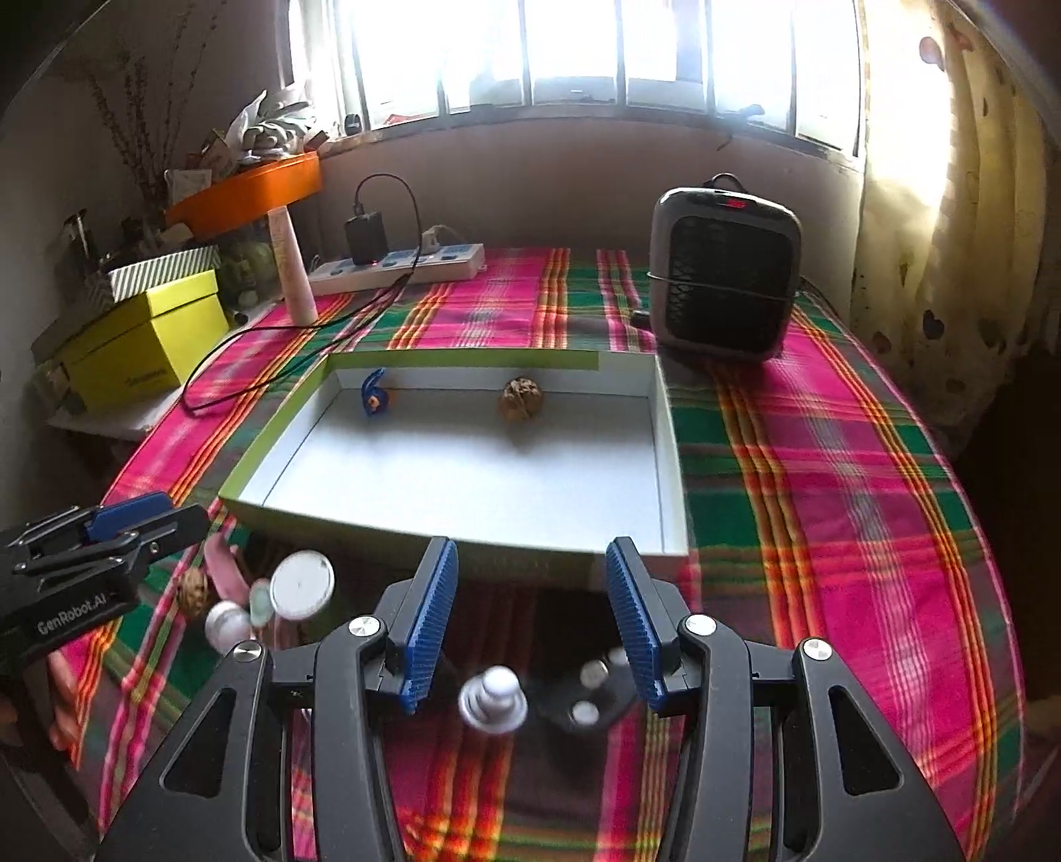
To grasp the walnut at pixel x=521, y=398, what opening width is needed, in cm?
~2.6 centimetres
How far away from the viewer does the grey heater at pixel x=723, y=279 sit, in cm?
~25.5 centimetres
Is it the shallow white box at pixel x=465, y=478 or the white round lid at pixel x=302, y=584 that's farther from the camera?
the shallow white box
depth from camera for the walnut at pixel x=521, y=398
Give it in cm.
~24.5 centimetres
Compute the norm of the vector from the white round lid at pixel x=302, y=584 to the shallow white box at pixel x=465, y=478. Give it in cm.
~10.8 centimetres
